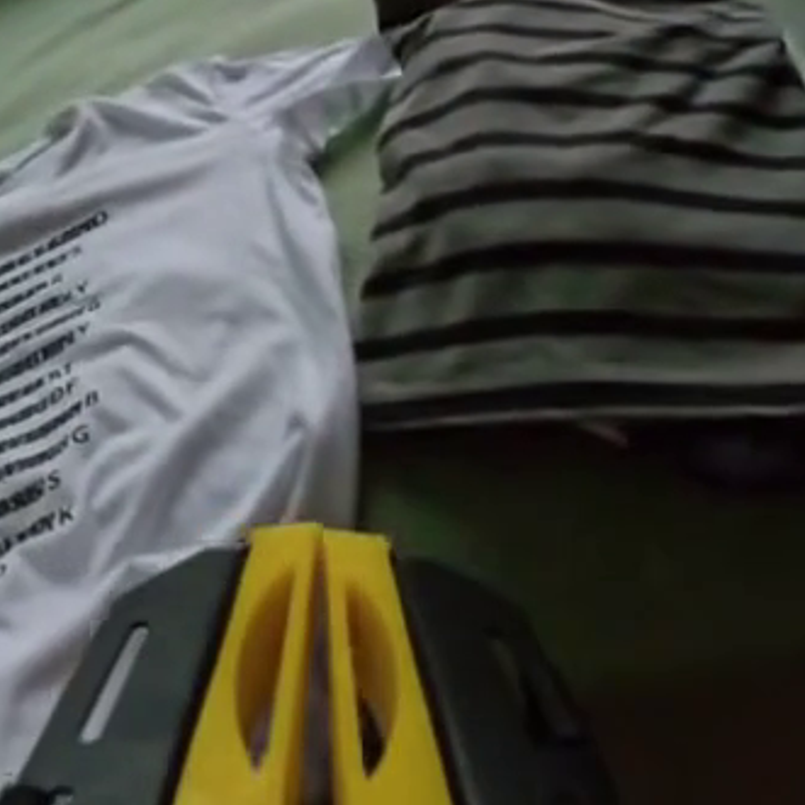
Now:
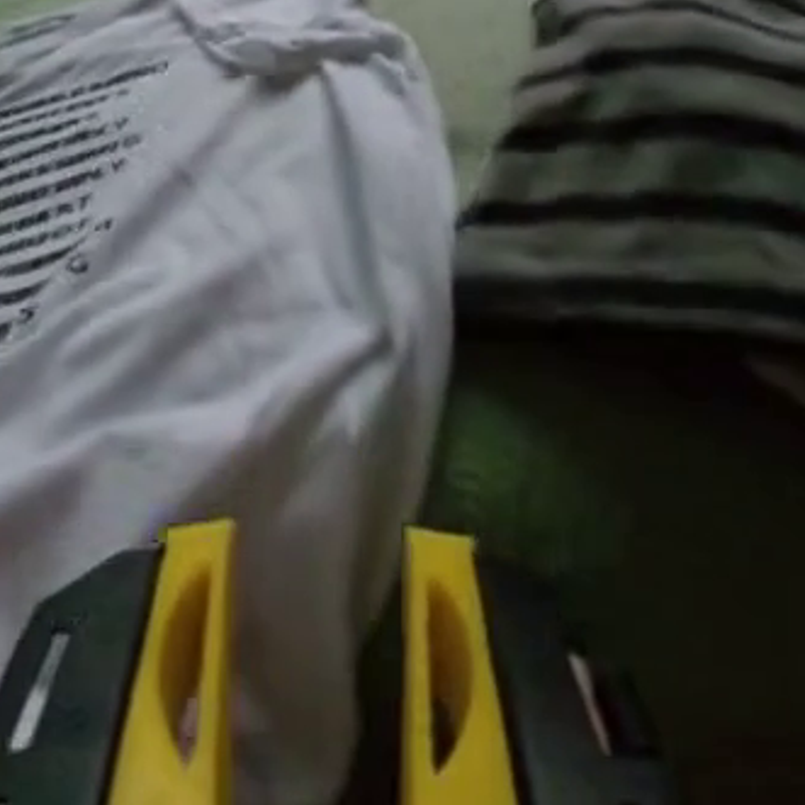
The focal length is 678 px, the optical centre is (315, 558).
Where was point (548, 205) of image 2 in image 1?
[399, 340]
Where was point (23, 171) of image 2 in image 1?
[12, 339]
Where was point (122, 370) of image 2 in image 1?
[140, 516]
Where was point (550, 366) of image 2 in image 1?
[421, 456]
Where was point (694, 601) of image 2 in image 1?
[547, 604]
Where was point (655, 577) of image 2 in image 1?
[515, 592]
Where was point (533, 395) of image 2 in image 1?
[411, 481]
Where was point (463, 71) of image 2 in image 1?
[344, 186]
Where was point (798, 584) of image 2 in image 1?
[628, 577]
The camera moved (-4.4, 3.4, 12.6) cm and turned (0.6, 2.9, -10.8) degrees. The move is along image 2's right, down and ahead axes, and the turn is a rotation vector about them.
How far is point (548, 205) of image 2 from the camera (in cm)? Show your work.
Same point in image 1: (399, 340)
Lens distortion: too large to triangulate
Depth ≈ 24.0 cm
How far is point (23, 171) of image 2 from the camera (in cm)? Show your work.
Same point in image 1: (12, 339)
Lens distortion: too large to triangulate
Depth ≈ 39.9 cm
